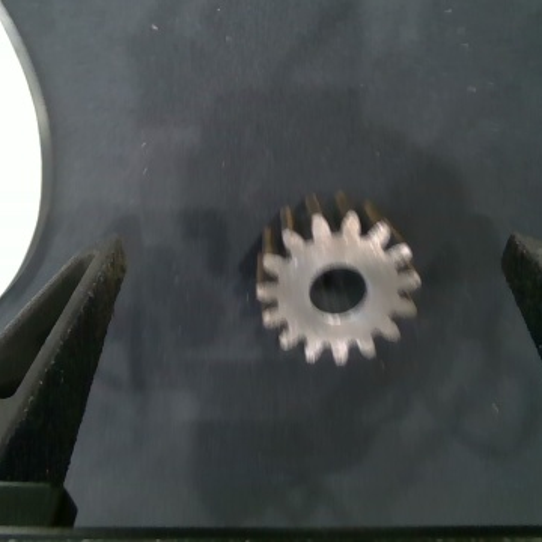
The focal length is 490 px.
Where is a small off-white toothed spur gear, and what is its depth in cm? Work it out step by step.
Location: (350, 253)
Edge pixels: (260, 271), (417, 287)
Apparent span = sqrt((417 - 260)^2 + (287 - 271)^2) = 158 px
Physical span: about 4.1 cm
Depth = focal length * physical span / apparent span = 490 * 4.1 / 158 = 12.7 cm
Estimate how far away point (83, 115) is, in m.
0.134
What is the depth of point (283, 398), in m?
0.170
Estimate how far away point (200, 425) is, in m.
0.174
